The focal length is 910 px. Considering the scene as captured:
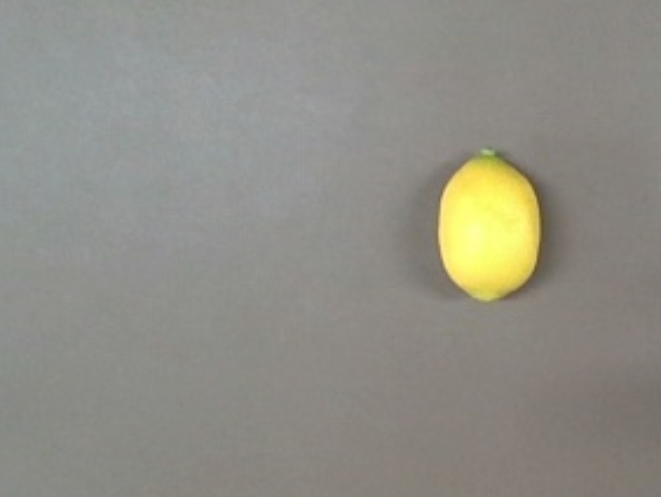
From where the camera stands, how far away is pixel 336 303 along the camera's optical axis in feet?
1.99

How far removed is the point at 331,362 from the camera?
611 mm

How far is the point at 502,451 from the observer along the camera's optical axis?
1.957ft

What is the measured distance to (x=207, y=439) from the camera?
2.061 feet

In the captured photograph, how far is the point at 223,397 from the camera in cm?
62.4

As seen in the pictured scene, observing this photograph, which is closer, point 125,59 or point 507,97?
point 507,97

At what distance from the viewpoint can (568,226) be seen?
579mm

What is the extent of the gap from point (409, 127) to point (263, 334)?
0.546ft

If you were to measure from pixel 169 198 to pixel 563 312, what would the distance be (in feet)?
0.88

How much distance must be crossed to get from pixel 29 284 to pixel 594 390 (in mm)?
380

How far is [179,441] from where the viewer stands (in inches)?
24.86

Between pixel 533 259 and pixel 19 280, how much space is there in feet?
1.11

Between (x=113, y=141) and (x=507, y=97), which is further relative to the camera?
(x=113, y=141)

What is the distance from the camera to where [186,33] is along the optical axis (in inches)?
24.04

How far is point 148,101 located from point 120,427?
21.7cm

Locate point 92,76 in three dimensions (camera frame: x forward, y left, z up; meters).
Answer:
(0.623, 0.150, 0.111)

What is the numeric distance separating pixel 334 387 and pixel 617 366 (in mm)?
189

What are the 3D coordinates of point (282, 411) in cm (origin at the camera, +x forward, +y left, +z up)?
(61.8, 3.0, -10.9)

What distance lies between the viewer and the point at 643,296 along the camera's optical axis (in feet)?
1.88

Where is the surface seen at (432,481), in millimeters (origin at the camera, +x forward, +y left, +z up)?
(606, -69, -157)

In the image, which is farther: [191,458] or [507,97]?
[191,458]
